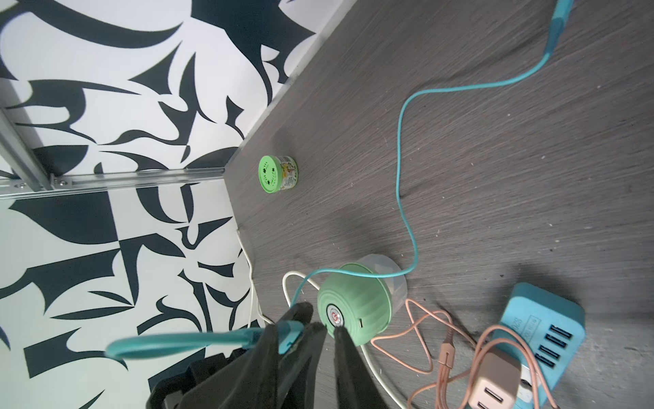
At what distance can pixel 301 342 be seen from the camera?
11.3cm

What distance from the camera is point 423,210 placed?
29.2 cm

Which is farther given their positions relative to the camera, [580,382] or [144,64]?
[144,64]

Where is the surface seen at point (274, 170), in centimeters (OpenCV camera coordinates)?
(-7.7, -6.2, 42.9)

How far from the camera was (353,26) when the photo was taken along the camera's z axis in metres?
0.326

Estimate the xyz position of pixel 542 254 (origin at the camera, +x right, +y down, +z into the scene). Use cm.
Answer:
(21.6, 4.3, 21.6)

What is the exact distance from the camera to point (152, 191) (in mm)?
654

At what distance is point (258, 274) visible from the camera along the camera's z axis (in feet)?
2.204

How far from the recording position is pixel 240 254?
757 millimetres

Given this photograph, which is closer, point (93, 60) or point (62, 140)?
point (93, 60)

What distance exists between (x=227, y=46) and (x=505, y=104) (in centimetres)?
38.1

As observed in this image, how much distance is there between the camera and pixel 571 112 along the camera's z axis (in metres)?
0.191

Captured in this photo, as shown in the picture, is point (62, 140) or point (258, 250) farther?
point (258, 250)

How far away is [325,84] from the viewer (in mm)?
379

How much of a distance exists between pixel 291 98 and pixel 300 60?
2.53 inches

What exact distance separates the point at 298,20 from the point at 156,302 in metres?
0.679

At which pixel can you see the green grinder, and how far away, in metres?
[357, 312], 0.252 metres

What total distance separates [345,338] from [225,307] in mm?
714
